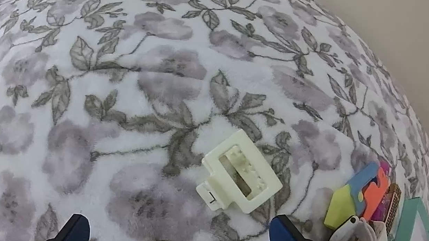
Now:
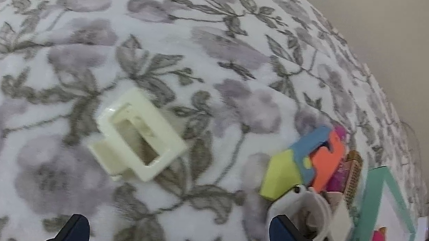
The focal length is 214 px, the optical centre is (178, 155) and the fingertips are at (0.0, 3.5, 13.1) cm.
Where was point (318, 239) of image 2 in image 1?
out of view
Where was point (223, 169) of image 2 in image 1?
[298, 201]
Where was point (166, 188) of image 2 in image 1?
[255, 217]
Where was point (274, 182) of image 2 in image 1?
[335, 213]
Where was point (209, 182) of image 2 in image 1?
[287, 213]
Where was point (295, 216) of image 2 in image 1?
out of view
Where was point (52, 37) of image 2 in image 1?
[139, 62]
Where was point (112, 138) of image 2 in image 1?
[220, 174]
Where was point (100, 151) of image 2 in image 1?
[213, 186]
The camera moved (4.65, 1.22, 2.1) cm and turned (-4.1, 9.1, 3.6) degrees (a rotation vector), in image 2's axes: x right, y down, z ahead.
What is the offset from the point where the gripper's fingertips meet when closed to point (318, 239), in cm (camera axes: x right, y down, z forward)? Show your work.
Match in image 1: out of view, so can't triangulate
Estimated depth: about 11.6 cm
Right of the camera: about 9.7 cm
Down from the camera: about 5.8 cm
Offset = (right, down, depth) - fingertips = (9.7, 5.8, 11.6) - (0.0, 3.5, 13.1) = (9.7, 2.3, -1.5) cm
Between the fingers? no
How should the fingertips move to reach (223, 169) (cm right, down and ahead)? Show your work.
Match in image 1: (298, 201)
Lens distortion: too large to triangulate
Estimated depth: about 16.1 cm
Right of the camera = (x - centre x) * depth / focal length = (223 - 178) * 16.1 / 214 = 3.4 cm
Down from the camera = (y - centre y) * depth / focal length = (169 - 155) * 16.1 / 214 = 1.1 cm
Offset = (right, down, depth) - fingertips = (3.4, 1.1, 16.1) - (0.0, 3.5, 13.1) = (3.4, -2.4, 3.0) cm
Between the fingers? no
